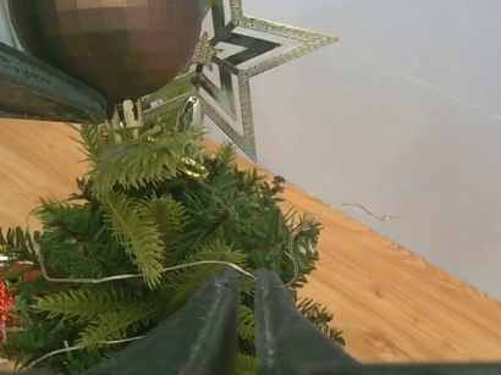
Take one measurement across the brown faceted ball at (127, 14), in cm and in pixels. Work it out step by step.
Physical size: about 4.5 cm
Endpoints: (12, 14), (201, 14)
Apparent size = 201 - 12 = 189 px
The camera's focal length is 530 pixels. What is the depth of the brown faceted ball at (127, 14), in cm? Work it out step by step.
Depth = focal length * physical size / apparent size = 530 * 4.5 / 189 = 12.6 cm
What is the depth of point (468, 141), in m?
0.568
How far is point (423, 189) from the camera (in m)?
0.640
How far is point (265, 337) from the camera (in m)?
0.094
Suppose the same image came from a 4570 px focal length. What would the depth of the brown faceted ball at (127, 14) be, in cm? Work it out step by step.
Depth = focal length * physical size / apparent size = 4570 * 4.5 / 189 = 108.8 cm
